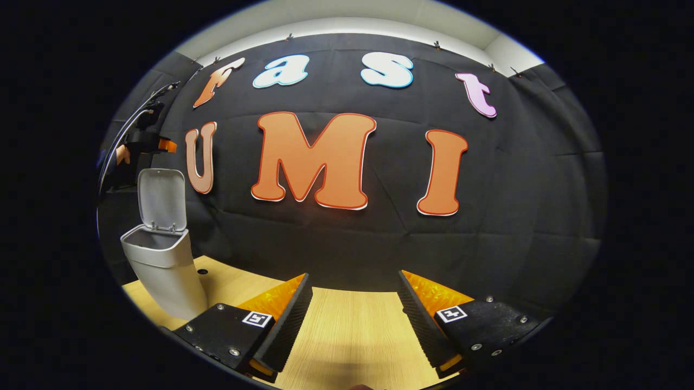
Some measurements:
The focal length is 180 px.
- What's the z-distance of the wooden table at pixel (352,330) from the camera? Report lengths in mm. Use a full sentence.
- Relative to the camera, the wooden table at pixel (352,330) sits at a depth of 347mm.
- What's the z-distance of the spot at (364,135) from the camera? Report lengths in mm. Use a full sentence.
- Relative to the camera, the spot at (364,135) sits at a depth of 449mm.
- What's the z-distance of the spot at (312,110) from the camera? Report lengths in mm. Use a full sentence.
- Relative to the camera, the spot at (312,110) sits at a depth of 457mm.
- What's the z-distance of the spot at (265,148) from the camera? Report lengths in mm. Use a full sentence.
- Relative to the camera, the spot at (265,148) sits at a depth of 466mm.
- What's the z-distance of the spot at (381,164) from the camera? Report lengths in mm. Use a full sentence.
- Relative to the camera, the spot at (381,164) sits at a depth of 458mm.
- What's the z-distance of the spot at (479,169) from the camera? Report lengths in mm. Use a full sentence.
- Relative to the camera, the spot at (479,169) sits at a depth of 444mm.
